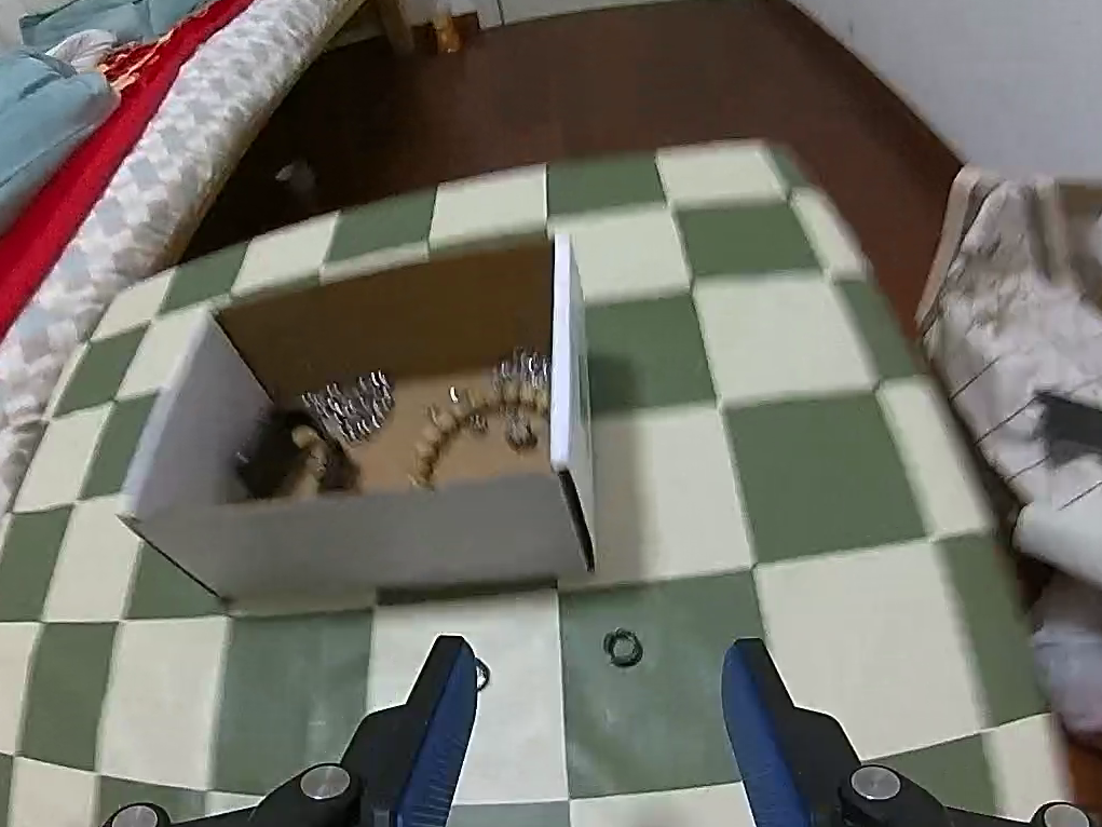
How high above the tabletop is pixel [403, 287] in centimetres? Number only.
5.5

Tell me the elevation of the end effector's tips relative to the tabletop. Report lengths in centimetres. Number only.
10.0

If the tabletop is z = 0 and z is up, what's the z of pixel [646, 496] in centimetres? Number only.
0.0

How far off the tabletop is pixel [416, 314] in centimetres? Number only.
4.0

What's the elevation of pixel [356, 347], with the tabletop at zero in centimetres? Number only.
2.7

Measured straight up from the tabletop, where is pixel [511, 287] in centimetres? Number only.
4.6

